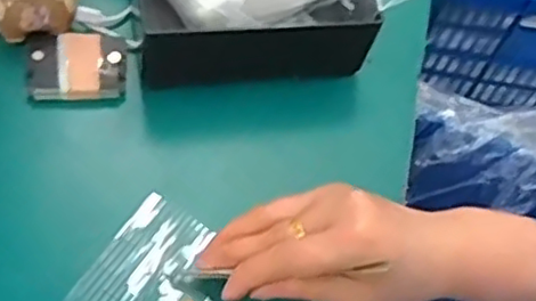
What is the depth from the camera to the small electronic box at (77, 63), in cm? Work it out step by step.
Opposite edges: (27, 67), (127, 67)
Physical span across the line of sight ≈ 7.1 cm
Span in pixels = 127 - 27 = 100 px
Focal length ≈ 720 px
Distance from the camera = focal length · physical span / span in pixels = 720 · 7.1 / 100 = 51.1 cm
